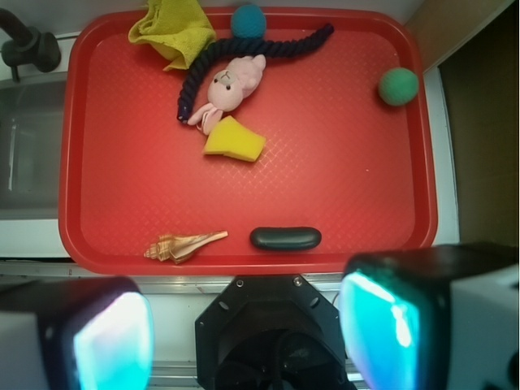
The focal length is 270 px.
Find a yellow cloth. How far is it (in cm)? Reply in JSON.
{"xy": [173, 28], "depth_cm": 27.5}
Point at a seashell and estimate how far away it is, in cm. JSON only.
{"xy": [183, 246], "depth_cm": 26.9}
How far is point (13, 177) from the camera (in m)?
0.293
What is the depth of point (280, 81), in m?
0.304
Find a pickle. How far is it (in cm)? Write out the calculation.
Pixel: (286, 237)
Opposite edges: (250, 239), (321, 239)
Apparent span = 321 − 250 = 71 px
Physical span ≈ 7.1 cm
Distance from the camera = focal length × physical span / apparent span = 270 × 7.1 / 71 = 27.0 cm
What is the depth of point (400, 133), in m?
0.302
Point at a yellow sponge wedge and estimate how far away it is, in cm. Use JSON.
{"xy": [233, 141], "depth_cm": 27.5}
